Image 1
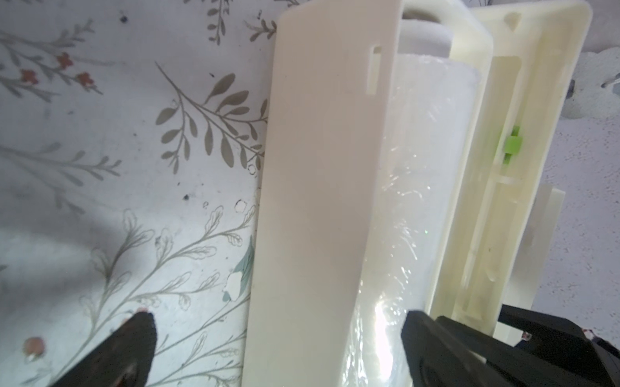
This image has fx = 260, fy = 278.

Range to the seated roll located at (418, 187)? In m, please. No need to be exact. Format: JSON {"estimate_m": 0.11}
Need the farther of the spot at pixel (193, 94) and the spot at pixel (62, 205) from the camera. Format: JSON {"estimate": "spot at pixel (193, 94)"}
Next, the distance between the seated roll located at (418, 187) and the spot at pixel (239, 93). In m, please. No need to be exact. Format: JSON {"estimate_m": 0.09}
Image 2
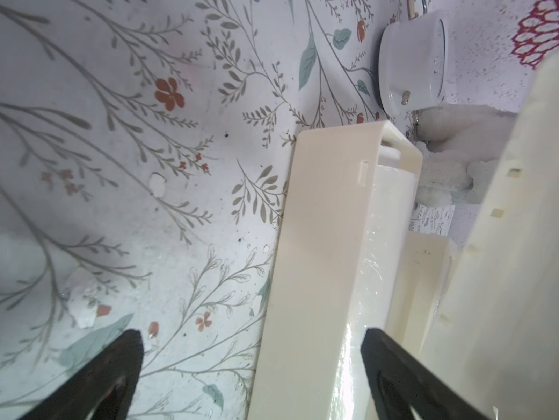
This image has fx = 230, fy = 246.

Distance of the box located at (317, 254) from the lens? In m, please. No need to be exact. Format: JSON {"estimate_m": 0.17}
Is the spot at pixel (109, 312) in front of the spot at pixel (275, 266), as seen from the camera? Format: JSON {"estimate": true}
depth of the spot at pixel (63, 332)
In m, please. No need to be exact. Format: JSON {"estimate_m": 0.09}
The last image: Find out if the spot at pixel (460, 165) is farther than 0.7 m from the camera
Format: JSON {"estimate": false}
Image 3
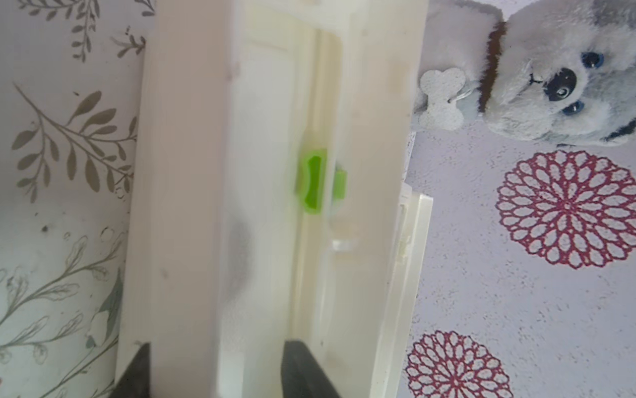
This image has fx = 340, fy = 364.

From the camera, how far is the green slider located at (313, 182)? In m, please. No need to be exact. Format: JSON {"estimate_m": 0.13}
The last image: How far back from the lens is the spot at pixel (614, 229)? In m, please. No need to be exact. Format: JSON {"estimate_m": 0.70}
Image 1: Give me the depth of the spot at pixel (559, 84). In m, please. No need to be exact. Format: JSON {"estimate_m": 0.15}
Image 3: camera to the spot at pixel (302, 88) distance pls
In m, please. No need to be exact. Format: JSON {"estimate_m": 0.12}
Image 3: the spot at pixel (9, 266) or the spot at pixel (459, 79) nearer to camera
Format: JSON {"estimate": "spot at pixel (9, 266)"}
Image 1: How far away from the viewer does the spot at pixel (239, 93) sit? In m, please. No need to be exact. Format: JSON {"estimate_m": 0.12}
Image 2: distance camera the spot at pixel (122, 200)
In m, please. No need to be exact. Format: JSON {"estimate_m": 0.10}
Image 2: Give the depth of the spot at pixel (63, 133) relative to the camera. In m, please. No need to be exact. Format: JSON {"estimate_m": 0.08}
